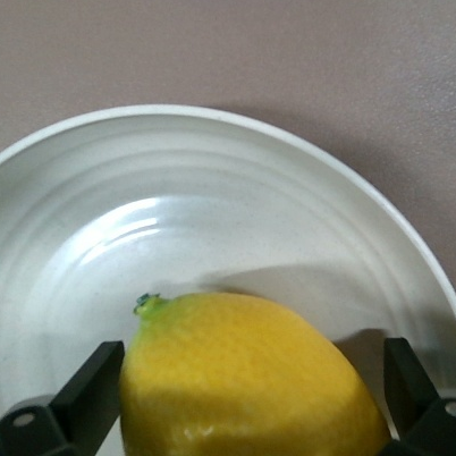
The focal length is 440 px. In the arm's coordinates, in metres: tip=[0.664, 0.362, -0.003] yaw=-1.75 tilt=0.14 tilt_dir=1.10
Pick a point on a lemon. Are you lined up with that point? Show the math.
Lemon: at (248, 394)
Going straight down, the gripper lands at: (256, 345)
Error right in the image ≈ 0.009 m
Error up in the image ≈ 0.015 m, after correcting for the viewing angle (in raw pixels, the point is below the landing spot)
Image right, in the arm's axes = (cos(yaw), sin(yaw)) = (cos(-1.75), sin(-1.75)) = (-0.178, -0.984)
Image up, in the arm's axes = (-sin(yaw), cos(yaw)) = (0.984, -0.178)
Move = error right × image right + error up × image up = 0.009 × (-0.178, -0.984) + 0.015 × (0.984, -0.178) = (0.013, -0.012) m
New position = tip + move = (0.664, 0.362) + (0.013, -0.012) = (0.677, 0.350) m
Length of the move = √(0.013² + (-0.012)²) = 0.018 m
Lined up (within 0.02 m)? 0.018 < 0.02, so yes
